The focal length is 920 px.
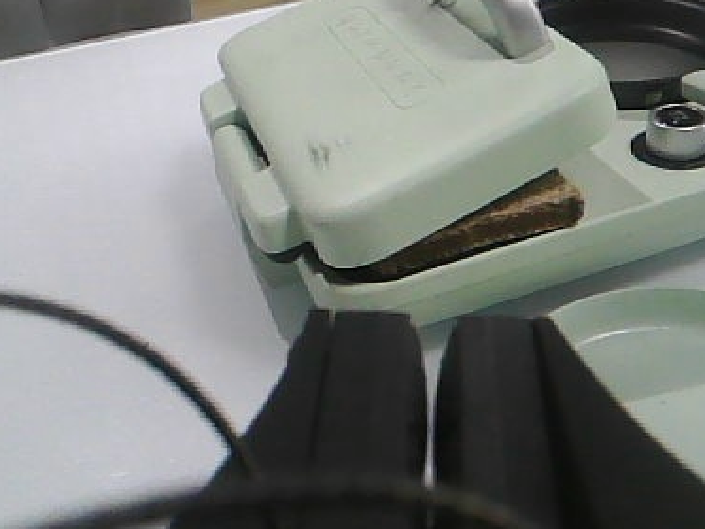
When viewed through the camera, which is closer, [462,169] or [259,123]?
[462,169]

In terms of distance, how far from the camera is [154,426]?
47.0 centimetres

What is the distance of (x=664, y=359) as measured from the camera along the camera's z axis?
1.471 ft

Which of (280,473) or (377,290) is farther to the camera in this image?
(377,290)

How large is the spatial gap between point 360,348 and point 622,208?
0.39m

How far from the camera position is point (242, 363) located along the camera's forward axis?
0.50 m

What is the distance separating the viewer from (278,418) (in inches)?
3.61

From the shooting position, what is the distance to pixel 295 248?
18.12 inches

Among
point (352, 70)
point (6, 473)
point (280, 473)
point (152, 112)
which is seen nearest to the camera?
point (280, 473)

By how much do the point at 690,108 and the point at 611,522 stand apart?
0.46 metres

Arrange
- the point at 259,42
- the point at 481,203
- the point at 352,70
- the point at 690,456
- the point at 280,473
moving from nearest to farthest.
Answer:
the point at 280,473, the point at 690,456, the point at 481,203, the point at 352,70, the point at 259,42

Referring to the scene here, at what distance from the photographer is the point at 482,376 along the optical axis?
0.10 m

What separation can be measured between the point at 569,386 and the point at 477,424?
0.01 metres

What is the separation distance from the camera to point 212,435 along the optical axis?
46.0cm

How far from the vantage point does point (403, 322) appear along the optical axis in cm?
10.9

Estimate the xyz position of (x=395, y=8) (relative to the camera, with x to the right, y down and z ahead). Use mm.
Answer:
(25, -154, 545)

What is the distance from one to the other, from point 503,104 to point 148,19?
4.615 ft

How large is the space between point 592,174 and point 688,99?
2.89 inches

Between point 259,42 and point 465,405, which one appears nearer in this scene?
point 465,405

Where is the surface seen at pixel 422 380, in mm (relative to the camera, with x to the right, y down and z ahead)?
(8, 13, 104)

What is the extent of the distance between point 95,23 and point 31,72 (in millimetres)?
932

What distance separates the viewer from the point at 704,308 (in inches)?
18.07

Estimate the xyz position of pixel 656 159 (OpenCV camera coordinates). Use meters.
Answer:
(0.166, -0.057, 0.492)
